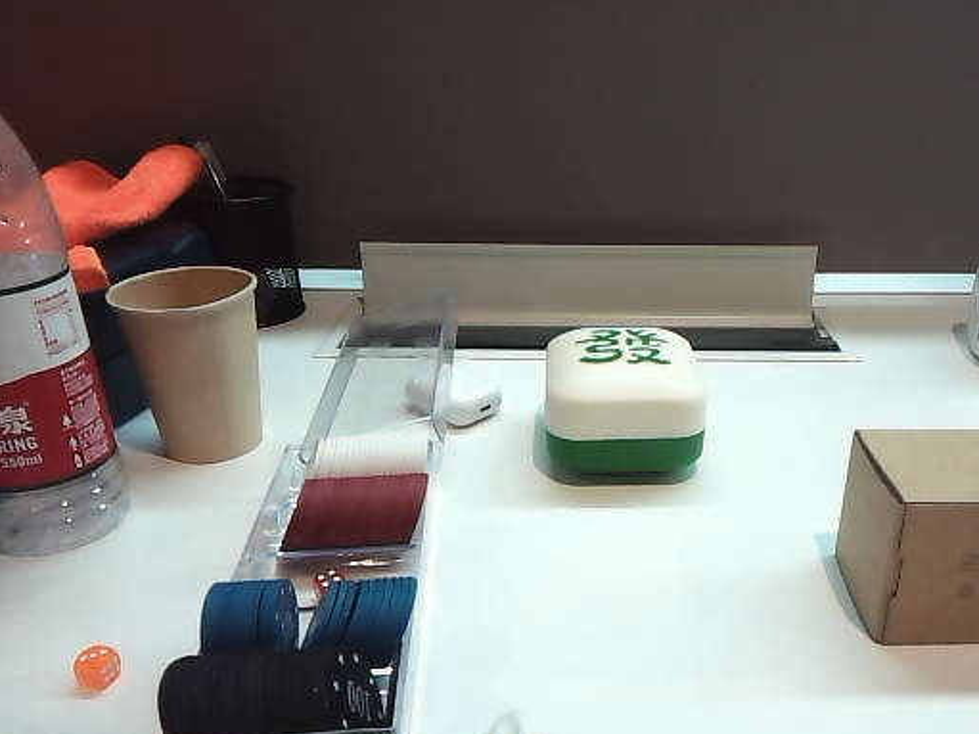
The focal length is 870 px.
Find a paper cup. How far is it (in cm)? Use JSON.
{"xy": [186, 319], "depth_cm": 44.0}
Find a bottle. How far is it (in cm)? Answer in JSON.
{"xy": [46, 478], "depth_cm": 39.2}
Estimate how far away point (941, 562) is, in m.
0.343
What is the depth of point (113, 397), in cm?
51.4
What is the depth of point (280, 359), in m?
0.627
